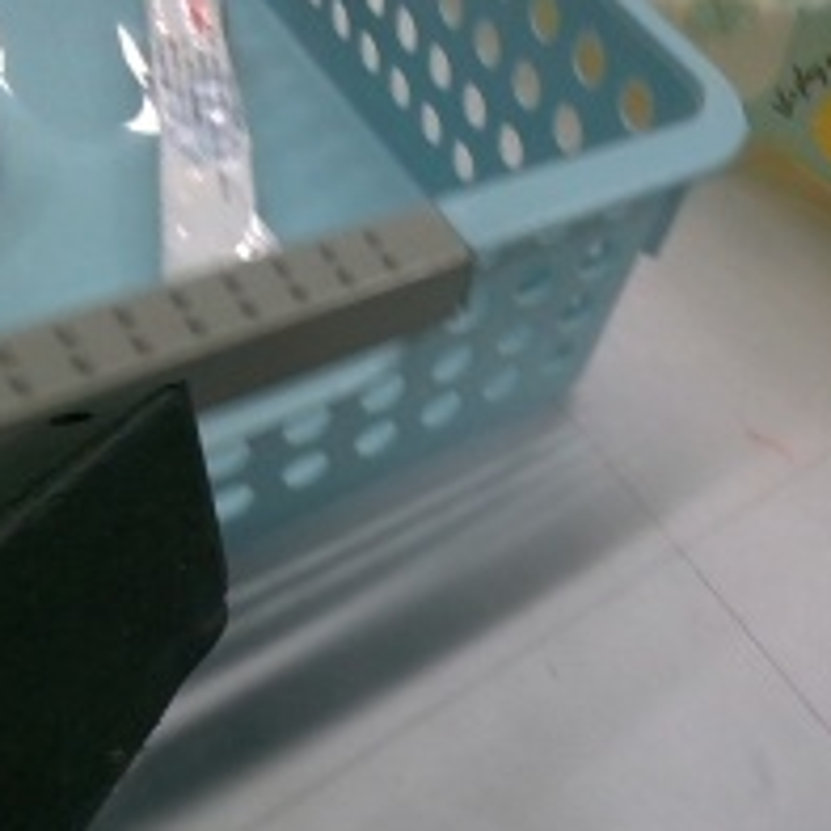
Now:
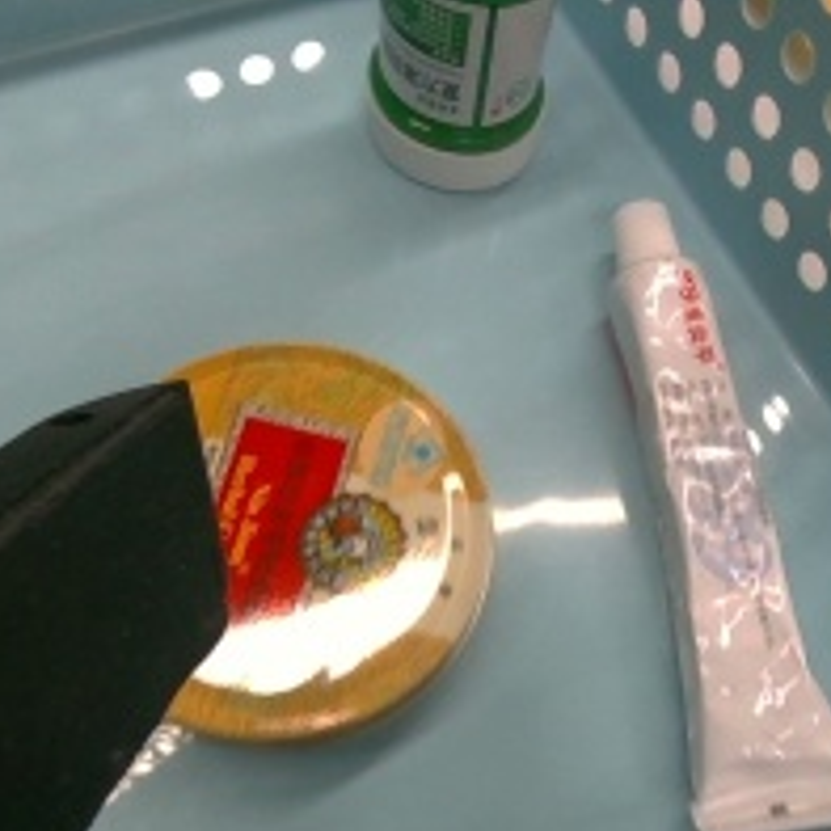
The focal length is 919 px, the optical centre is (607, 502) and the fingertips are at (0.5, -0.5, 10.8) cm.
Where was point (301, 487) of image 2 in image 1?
out of view
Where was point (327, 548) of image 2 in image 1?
out of view
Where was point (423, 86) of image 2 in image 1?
out of view
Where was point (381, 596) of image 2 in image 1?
out of view
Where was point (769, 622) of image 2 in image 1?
[227, 185]
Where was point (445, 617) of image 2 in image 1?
out of view
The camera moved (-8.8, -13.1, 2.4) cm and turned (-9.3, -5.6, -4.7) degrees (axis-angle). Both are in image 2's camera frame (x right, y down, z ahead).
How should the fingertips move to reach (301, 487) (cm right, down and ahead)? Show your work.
Match in image 1: out of view, so can't triangulate
Depth ≈ 15.7 cm
Right of the camera = (x - centre x) · depth / focal length = (301 - 607) · 15.7 / 919 = -5.2 cm
Down from the camera = (y - centre y) · depth / focal length = (487 - 502) · 15.7 / 919 = -0.3 cm
Offset = (right, down, depth) - fingertips = (-5.2, -0.3, 15.7) - (0.5, -0.5, 10.8) = (-5.7, 0.2, 4.9) cm
Between the fingers? no
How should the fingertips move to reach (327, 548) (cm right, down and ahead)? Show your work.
Match in image 1: out of view, so can't triangulate
Depth ≈ 15.5 cm
Right of the camera = (x - centre x) · depth / focal length = (327 - 607) · 15.5 / 919 = -4.7 cm
Down from the camera = (y - centre y) · depth / focal length = (548 - 502) · 15.5 / 919 = 0.8 cm
Offset = (right, down, depth) - fingertips = (-4.7, 0.8, 15.5) - (0.5, -0.5, 10.8) = (-5.2, 1.3, 4.7) cm
Between the fingers? no
